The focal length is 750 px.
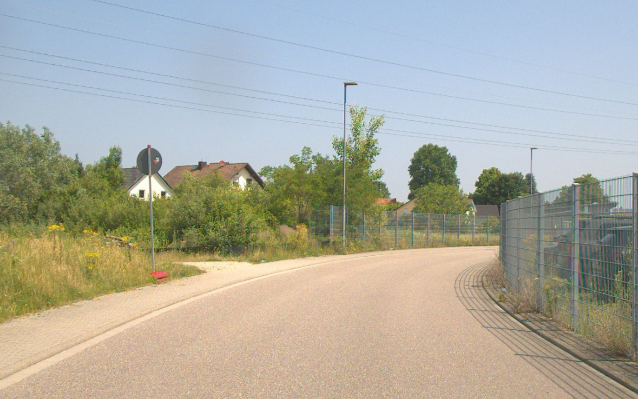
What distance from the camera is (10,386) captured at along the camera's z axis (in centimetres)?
659

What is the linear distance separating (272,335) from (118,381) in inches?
125

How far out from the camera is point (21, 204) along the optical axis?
54.3 m

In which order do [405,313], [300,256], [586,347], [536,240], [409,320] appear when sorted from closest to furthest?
[586,347] → [409,320] → [405,313] → [536,240] → [300,256]

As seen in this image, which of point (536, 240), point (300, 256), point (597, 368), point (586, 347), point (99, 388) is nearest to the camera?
point (99, 388)

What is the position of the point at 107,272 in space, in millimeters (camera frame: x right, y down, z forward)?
(-4217, 1387, 15144)

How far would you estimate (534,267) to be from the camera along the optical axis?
1432 centimetres

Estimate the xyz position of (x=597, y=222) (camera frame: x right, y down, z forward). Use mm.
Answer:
(3803, 296, 10103)

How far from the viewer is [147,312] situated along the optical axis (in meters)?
11.6

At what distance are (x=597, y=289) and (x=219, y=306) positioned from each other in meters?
6.28

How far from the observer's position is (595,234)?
10092 mm

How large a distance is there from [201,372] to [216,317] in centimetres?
409

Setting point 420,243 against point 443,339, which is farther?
point 420,243

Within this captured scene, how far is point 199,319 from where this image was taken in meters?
11.1

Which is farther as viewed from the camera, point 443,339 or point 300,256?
point 300,256

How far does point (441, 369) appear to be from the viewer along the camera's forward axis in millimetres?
7773

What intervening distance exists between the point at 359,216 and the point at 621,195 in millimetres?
27384

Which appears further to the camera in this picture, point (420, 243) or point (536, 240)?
point (420, 243)

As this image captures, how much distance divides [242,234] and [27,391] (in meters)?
21.5

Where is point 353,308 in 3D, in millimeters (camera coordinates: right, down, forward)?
(613, 1834, 13257)

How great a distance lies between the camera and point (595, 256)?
10.1m

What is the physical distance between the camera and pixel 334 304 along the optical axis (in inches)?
545

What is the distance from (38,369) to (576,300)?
7467 millimetres
